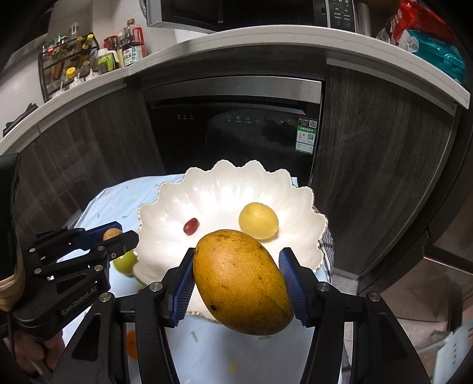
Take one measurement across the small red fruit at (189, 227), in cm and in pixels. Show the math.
Real size ≈ 3.2 cm
Opposite edges: (184, 233), (197, 220)
Size in pixels = √((197 - 184)² + (233 - 220)²) = 18 px
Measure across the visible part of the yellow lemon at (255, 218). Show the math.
Real size ≈ 6.3 cm
Opposite edges: (241, 211), (278, 231)
Size in pixels = √((278 - 241)² + (231 - 211)²) = 42 px
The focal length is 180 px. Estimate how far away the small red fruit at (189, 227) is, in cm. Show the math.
Depth = focal length × real size / size in pixels = 180 × 3.2 / 18 = 32.0 cm
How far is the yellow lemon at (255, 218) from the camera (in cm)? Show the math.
Depth = focal length × real size / size in pixels = 180 × 6.3 / 42 = 27.0 cm
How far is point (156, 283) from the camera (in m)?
0.076
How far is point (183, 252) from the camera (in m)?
0.281
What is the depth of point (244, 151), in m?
0.497
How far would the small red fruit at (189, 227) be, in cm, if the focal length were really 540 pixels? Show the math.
Depth = focal length × real size / size in pixels = 540 × 3.2 / 18 = 96.0 cm
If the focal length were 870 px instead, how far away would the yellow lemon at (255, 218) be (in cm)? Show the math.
Depth = focal length × real size / size in pixels = 870 × 6.3 / 42 = 130.5 cm
